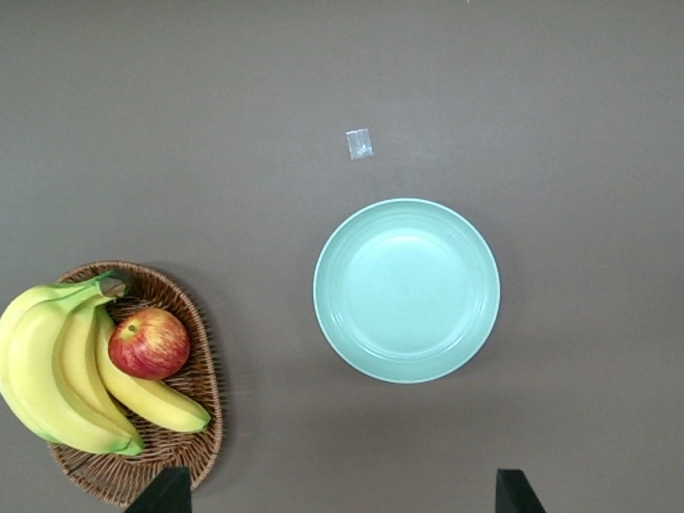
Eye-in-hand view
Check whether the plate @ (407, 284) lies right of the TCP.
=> yes
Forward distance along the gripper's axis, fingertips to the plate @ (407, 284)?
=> around 407 mm
